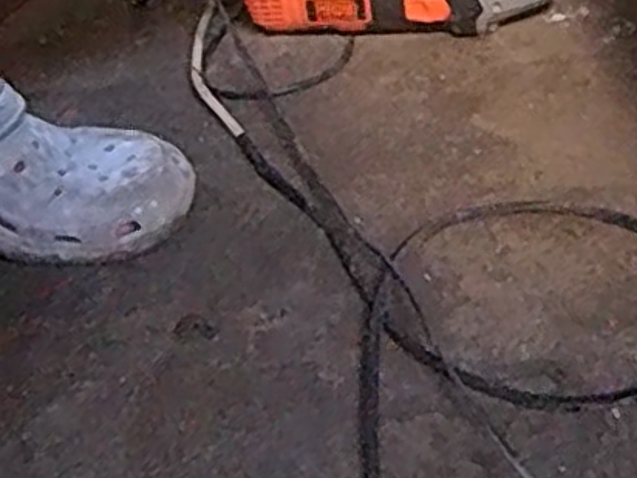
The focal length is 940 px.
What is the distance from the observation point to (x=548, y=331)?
544mm

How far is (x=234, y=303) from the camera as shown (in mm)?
603

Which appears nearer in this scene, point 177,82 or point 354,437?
point 354,437

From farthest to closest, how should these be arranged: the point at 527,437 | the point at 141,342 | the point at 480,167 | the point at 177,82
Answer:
1. the point at 177,82
2. the point at 480,167
3. the point at 141,342
4. the point at 527,437

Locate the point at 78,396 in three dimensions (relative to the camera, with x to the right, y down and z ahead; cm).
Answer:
(-14.1, 9.3, 57.3)

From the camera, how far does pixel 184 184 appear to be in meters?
0.648

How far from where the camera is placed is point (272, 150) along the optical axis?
2.331 ft

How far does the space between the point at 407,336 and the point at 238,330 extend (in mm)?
108

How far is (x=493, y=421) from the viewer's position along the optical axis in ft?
1.646

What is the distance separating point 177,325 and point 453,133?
0.824ft

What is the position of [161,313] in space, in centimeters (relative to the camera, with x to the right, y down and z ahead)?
(-9.9, 4.7, 61.0)

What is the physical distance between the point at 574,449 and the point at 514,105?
1.028 feet

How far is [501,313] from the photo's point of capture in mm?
559

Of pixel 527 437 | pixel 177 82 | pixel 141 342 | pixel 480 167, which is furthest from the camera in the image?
pixel 177 82

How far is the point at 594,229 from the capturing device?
0.594 m

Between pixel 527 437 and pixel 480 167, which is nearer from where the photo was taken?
pixel 527 437

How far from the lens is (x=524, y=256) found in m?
0.589

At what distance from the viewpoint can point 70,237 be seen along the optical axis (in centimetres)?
64.0

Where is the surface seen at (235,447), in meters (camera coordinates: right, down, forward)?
(-0.045, 0.115, 0.526)

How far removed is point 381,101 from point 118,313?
27.0 cm

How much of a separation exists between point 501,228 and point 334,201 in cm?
11.6

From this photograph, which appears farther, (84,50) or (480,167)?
(84,50)

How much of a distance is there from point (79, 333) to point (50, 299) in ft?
0.129
